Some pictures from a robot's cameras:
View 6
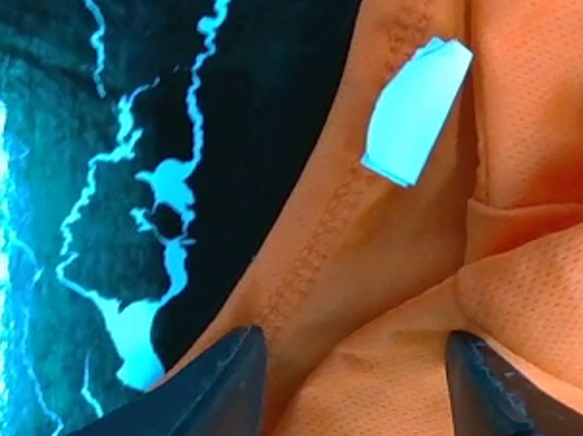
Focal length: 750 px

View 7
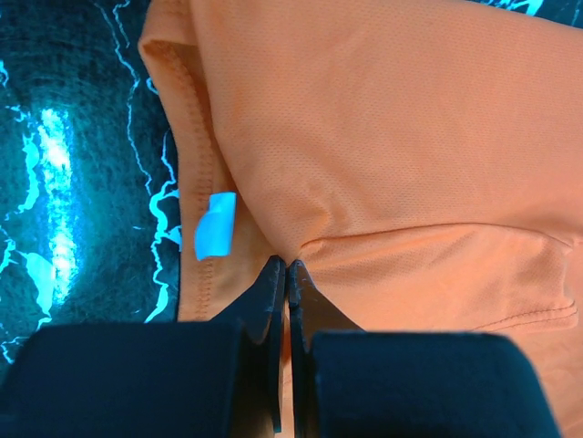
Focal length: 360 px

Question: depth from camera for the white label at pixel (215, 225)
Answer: 14.1 cm.

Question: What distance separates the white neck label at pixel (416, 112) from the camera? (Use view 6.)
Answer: 13.3 cm.

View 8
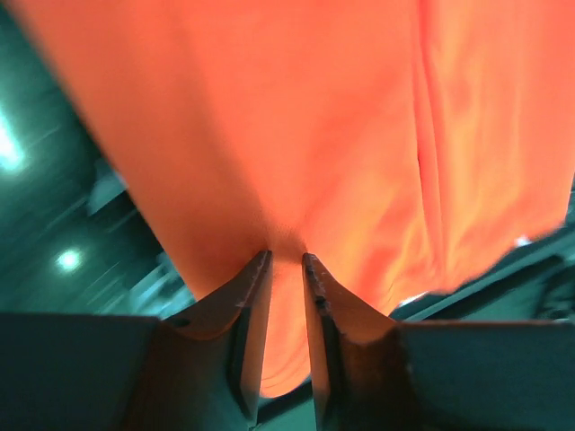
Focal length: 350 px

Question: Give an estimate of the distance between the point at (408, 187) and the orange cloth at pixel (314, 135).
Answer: 5.3 cm.

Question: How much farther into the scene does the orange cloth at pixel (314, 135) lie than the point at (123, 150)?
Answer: 2.3 cm.

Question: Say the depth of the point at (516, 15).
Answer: 14.3 cm.

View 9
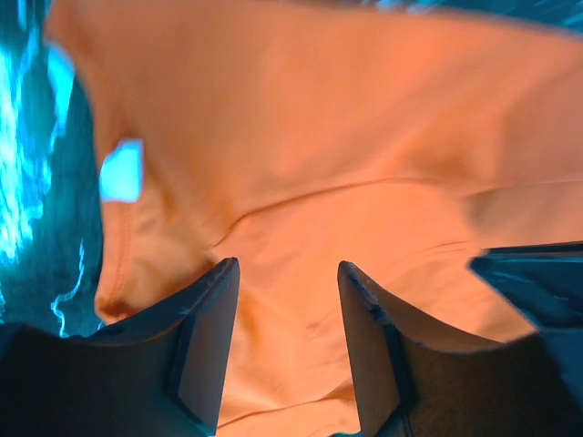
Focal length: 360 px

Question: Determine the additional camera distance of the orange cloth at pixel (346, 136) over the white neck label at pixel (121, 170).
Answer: 4.2 cm.

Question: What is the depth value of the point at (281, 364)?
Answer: 28.4 cm.

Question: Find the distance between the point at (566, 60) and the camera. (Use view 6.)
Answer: 13.0 cm.

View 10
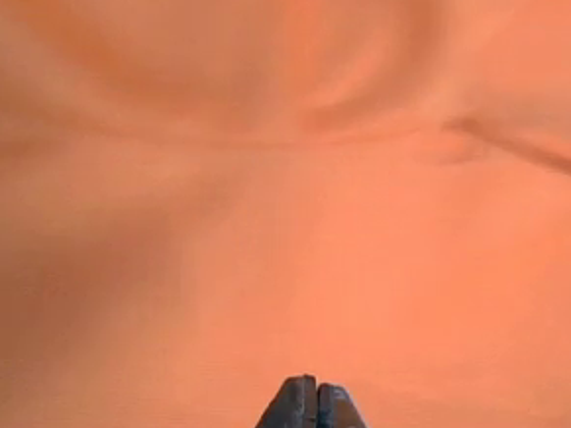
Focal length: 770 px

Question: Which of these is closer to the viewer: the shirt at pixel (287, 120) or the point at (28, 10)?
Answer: The point at (28, 10).

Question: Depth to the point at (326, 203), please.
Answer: 22.5 cm.

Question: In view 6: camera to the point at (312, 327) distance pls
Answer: 14.5 cm.

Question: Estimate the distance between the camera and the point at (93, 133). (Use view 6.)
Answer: 13.8 cm.

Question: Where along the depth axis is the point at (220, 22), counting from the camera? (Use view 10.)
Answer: 20.1 cm.

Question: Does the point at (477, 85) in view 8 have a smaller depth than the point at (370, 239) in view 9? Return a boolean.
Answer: True

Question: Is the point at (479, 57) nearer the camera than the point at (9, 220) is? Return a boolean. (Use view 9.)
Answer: False

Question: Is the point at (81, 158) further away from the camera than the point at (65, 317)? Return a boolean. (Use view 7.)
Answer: False

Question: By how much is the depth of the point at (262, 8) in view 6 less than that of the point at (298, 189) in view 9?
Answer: 8.3 cm.

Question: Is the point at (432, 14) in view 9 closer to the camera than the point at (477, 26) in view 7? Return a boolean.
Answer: False

